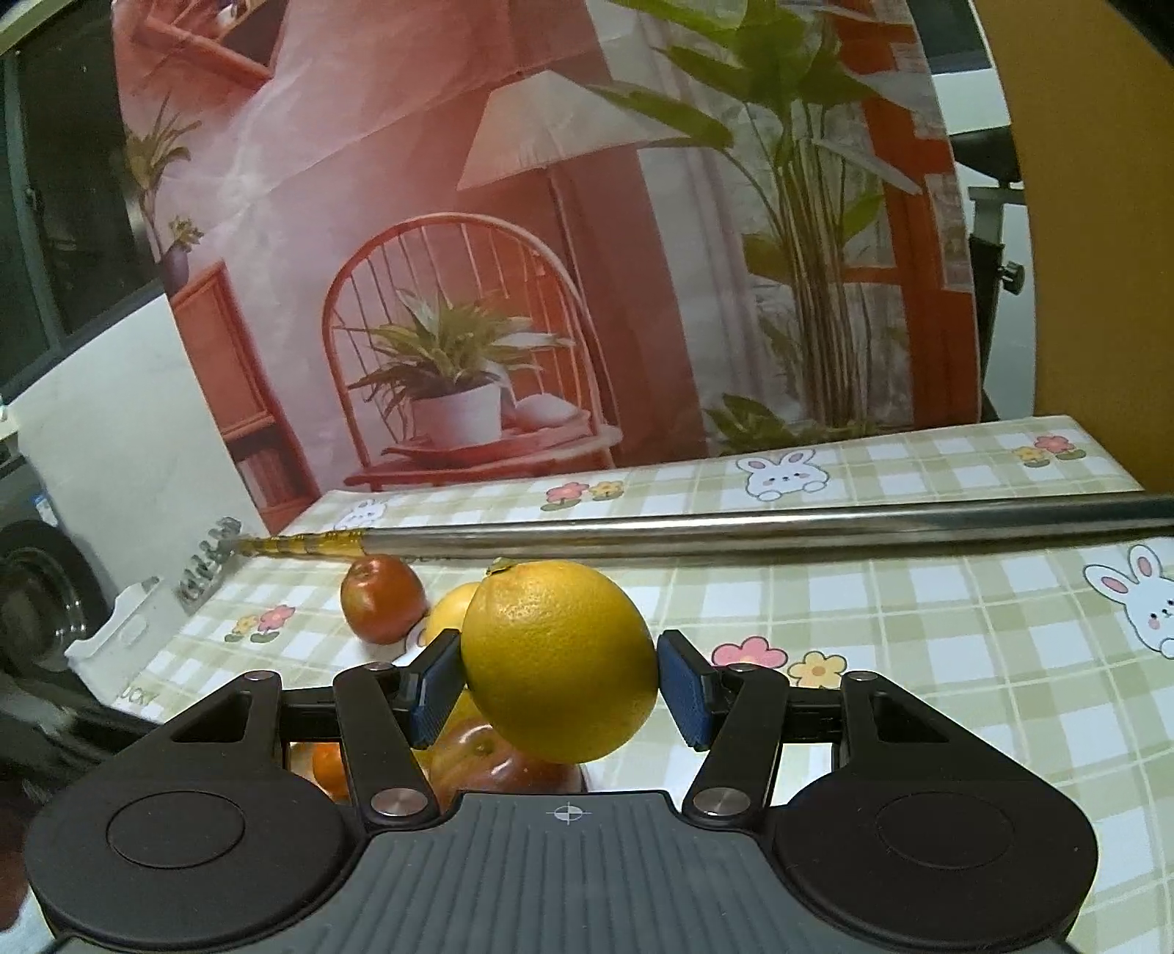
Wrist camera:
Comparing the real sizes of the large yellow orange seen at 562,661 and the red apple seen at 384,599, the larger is the red apple.
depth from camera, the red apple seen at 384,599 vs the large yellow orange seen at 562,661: farther
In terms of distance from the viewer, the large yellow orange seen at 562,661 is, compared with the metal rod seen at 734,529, closer.
